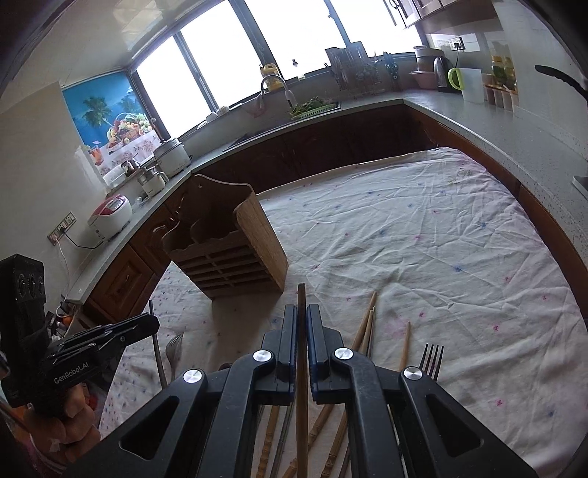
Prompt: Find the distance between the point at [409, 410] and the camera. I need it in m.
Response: 0.051

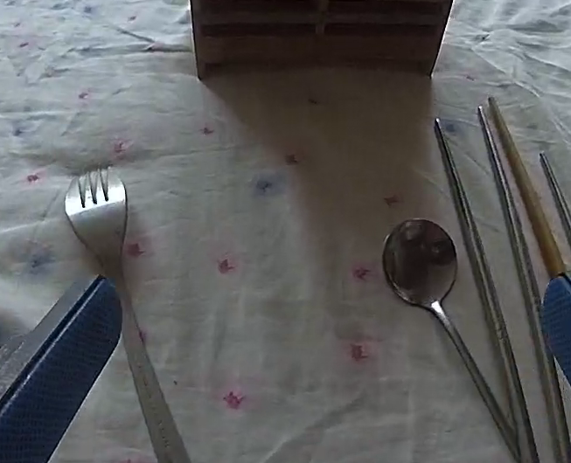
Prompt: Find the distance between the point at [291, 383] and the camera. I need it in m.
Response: 0.195

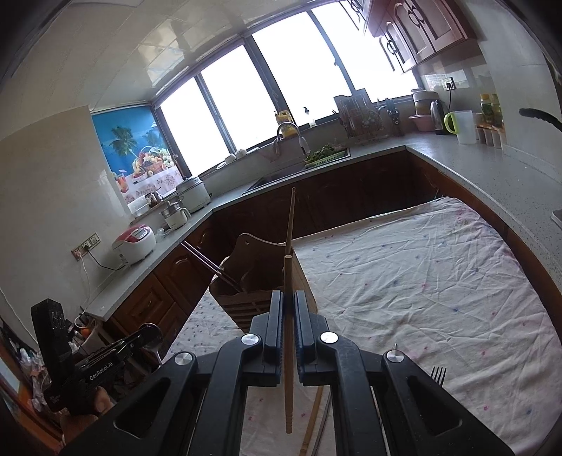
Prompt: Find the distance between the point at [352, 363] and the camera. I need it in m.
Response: 0.061

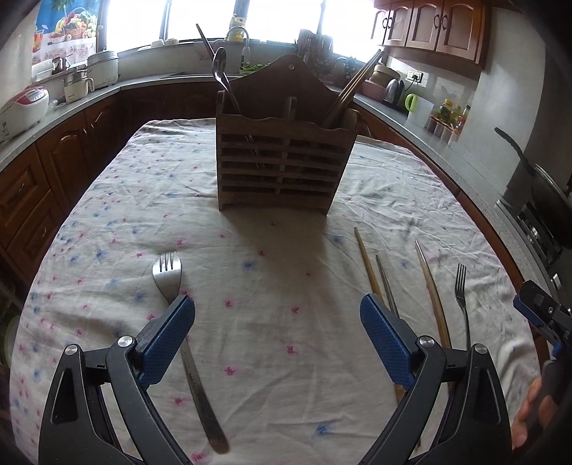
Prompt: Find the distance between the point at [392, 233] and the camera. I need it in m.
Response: 0.278

